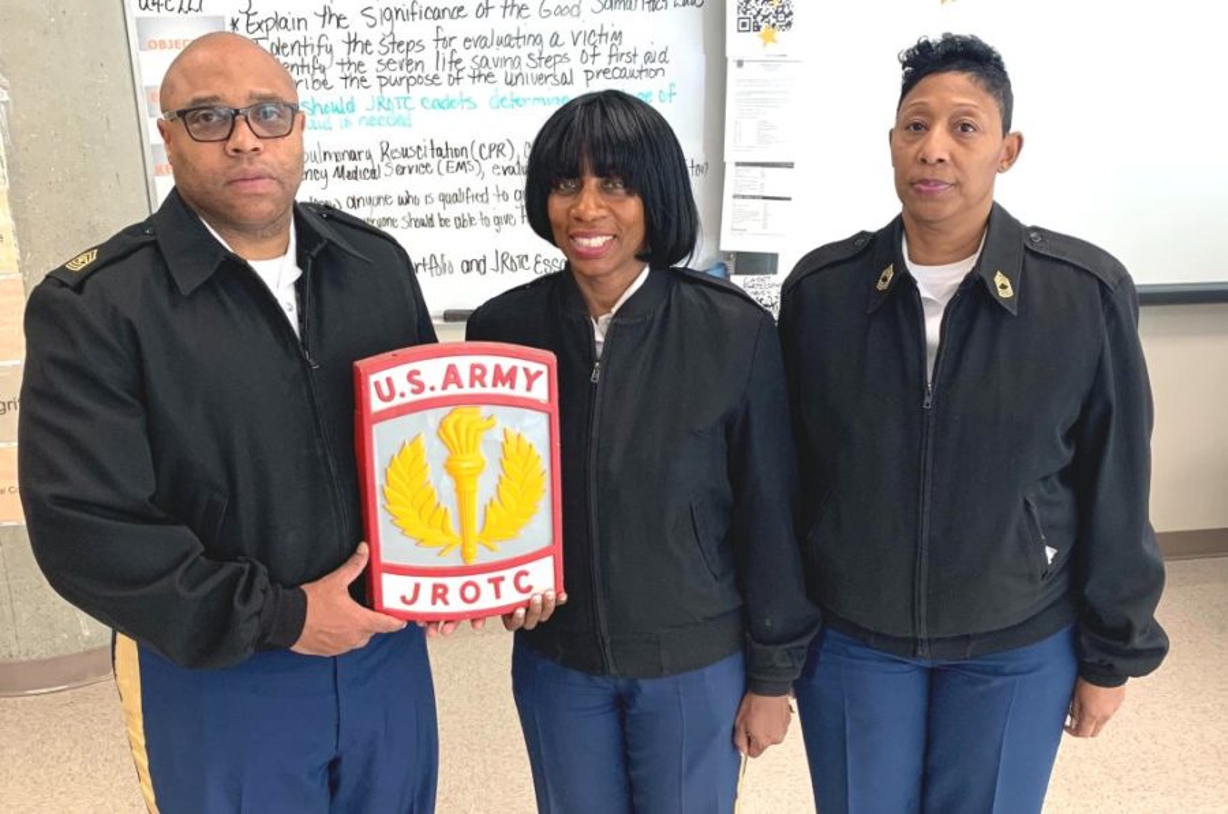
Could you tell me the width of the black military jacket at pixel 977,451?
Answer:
About 1.5 feet.
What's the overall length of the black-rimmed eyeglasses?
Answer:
Around 0.5 feet, longest side.
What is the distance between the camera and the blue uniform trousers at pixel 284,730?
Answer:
I'd estimate 5.7 feet.
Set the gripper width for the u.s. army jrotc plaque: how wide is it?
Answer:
Maybe 0.8 feet.
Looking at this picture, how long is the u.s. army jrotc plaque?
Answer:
1.1 feet.
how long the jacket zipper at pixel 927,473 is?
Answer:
It comes to about 1.6 feet.
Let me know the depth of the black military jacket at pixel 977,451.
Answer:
It's 5.7 feet away.
